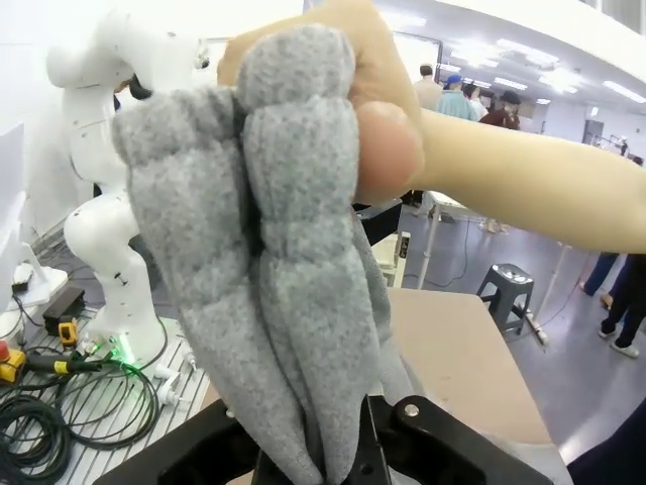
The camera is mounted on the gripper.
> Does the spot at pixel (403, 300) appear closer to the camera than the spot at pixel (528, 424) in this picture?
no
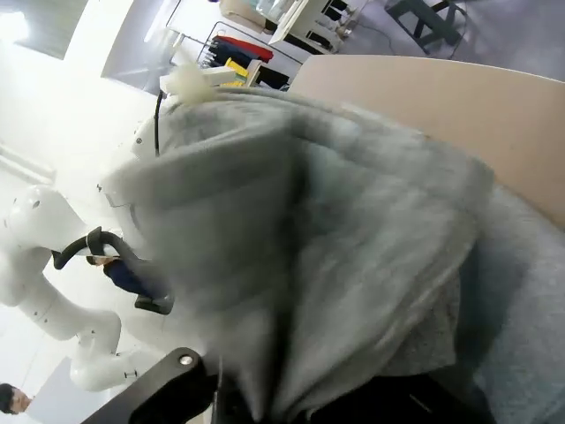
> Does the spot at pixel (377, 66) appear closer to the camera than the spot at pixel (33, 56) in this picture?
yes
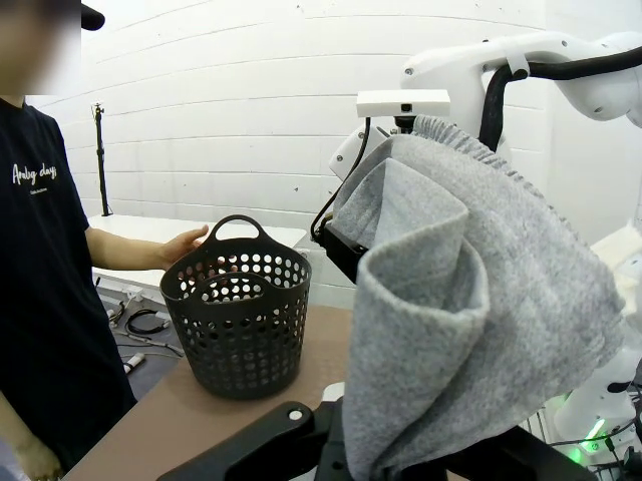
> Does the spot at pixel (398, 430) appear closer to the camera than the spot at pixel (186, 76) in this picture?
yes
